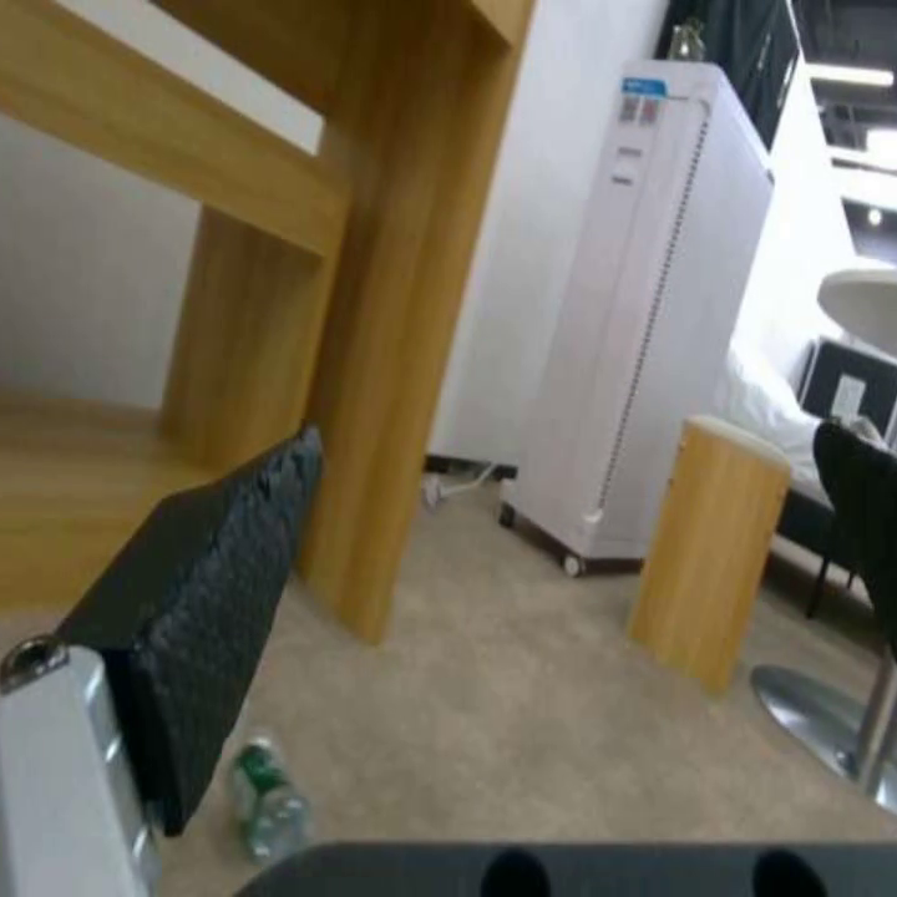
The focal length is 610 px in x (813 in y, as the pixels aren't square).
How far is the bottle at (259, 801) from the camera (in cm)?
52.4
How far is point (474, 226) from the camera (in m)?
0.825
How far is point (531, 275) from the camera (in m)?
2.000
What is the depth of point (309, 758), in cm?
65.9
